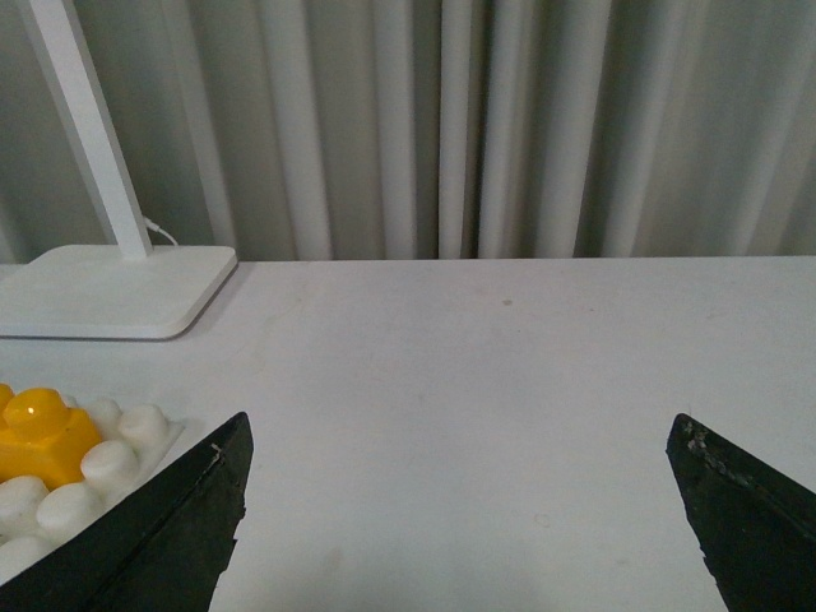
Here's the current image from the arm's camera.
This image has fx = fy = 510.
**Question:** Report the distance the yellow block at (x=38, y=427) lies ahead of the fingertips along the gripper's heading. [centimetres] Round it. Leave out the unit.
**Answer:** 13

**Question:** am i left of the yellow block at (x=38, y=427)
True or false?
**Answer:** False

**Question:** Where is the yellow block at (x=38, y=427) vertically relative to where my hand is pointing, in the wrist camera image? [centimetres] Round it. Leave out the unit. Positive means up.
**Answer:** -12

